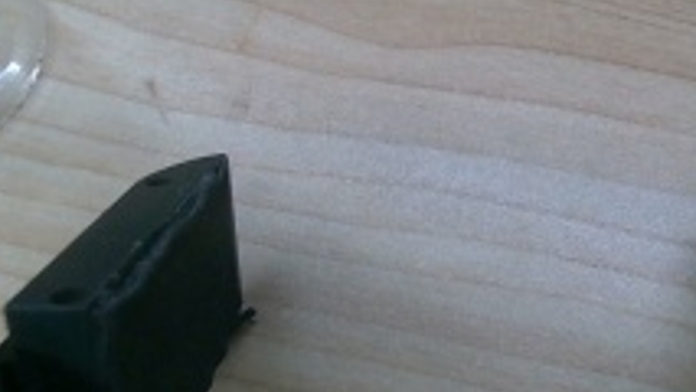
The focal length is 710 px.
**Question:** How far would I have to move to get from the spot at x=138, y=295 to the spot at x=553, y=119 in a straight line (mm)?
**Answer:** 74

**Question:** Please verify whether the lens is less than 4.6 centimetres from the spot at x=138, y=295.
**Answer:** No

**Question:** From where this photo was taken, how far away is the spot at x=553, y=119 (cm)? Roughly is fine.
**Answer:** 11

